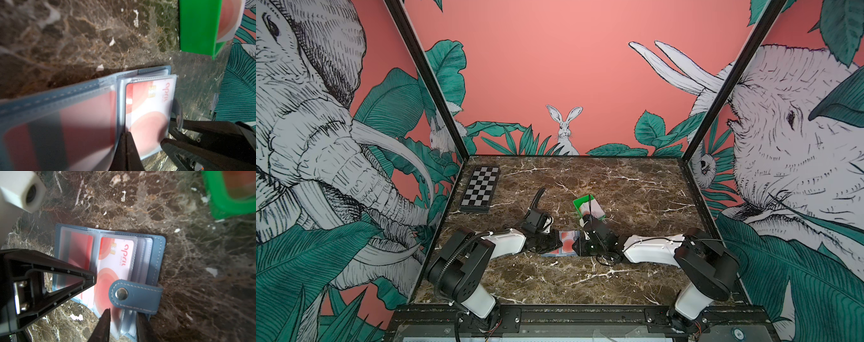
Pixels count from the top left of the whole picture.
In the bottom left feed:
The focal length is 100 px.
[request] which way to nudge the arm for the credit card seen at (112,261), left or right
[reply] left
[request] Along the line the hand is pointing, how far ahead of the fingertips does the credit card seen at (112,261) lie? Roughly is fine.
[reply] 4cm
